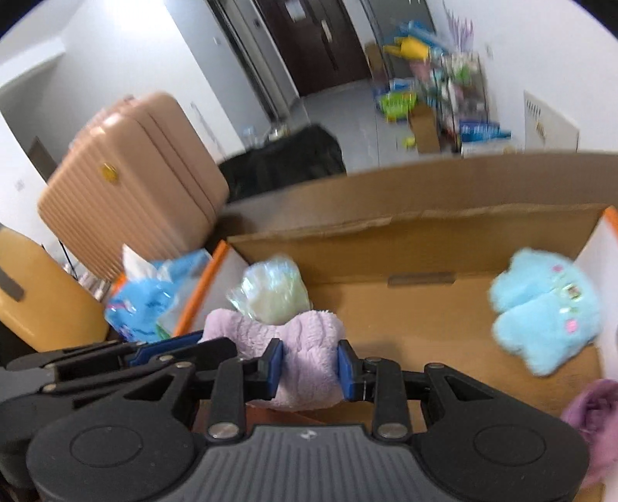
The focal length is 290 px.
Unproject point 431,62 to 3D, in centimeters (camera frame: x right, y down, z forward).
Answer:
(80.8, -144.2, 137.5)

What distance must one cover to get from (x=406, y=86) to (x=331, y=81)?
2142 millimetres

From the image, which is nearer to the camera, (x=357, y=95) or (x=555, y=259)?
(x=555, y=259)

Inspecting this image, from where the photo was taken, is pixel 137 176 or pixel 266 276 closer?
pixel 266 276

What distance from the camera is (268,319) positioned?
0.696 ft

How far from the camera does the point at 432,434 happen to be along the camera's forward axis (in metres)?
0.052

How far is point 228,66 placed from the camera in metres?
2.217

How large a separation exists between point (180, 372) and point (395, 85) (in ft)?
8.943

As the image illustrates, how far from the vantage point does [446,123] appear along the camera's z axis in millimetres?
1540

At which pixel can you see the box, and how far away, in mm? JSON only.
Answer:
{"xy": [425, 239], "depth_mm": 197}

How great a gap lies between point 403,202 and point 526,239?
0.509 ft

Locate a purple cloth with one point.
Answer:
(595, 417)

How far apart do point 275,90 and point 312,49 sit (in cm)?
100.0

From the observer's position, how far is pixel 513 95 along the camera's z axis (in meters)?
0.876

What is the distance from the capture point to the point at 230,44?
2237 millimetres

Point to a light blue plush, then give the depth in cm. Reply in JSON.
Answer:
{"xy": [545, 309], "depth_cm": 13.6}

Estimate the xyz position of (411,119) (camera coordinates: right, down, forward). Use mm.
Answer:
(646, -1023, 1550)

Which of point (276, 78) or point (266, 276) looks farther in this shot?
point (276, 78)

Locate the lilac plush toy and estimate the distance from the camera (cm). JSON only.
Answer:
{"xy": [305, 348], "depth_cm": 13.9}

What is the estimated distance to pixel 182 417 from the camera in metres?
0.067

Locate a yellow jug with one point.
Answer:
(39,294)

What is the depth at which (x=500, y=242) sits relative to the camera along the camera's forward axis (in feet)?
0.586
